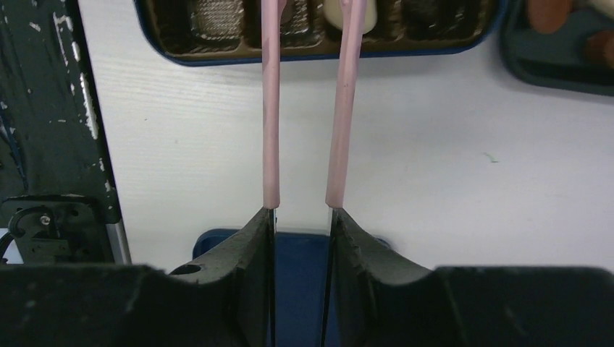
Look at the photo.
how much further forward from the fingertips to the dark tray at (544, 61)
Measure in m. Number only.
0.125
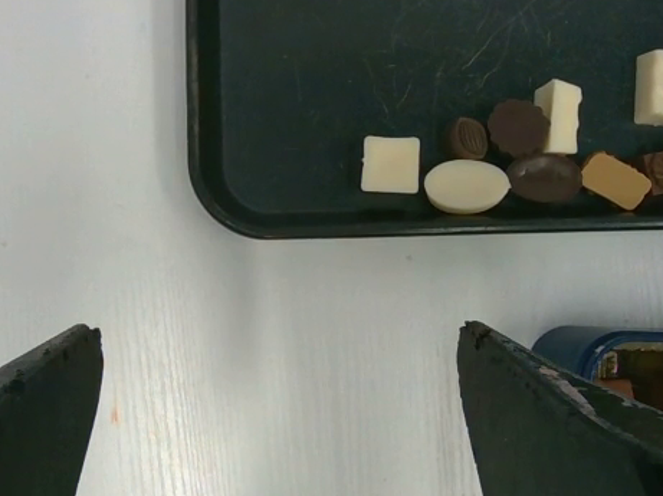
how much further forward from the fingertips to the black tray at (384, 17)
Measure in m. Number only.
0.221
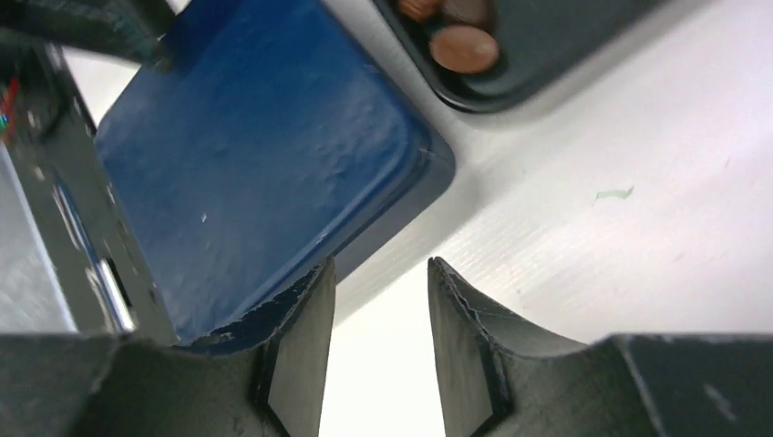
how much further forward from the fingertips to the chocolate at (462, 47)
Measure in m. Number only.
0.134
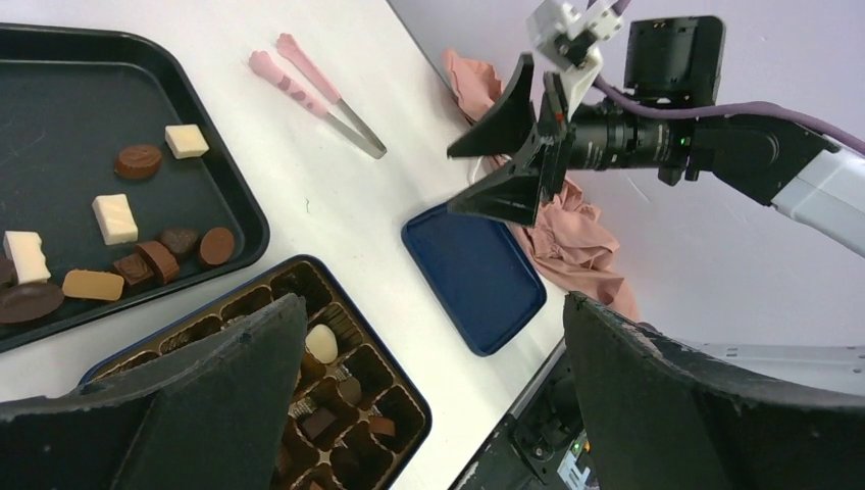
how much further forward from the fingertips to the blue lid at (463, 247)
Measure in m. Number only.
0.286
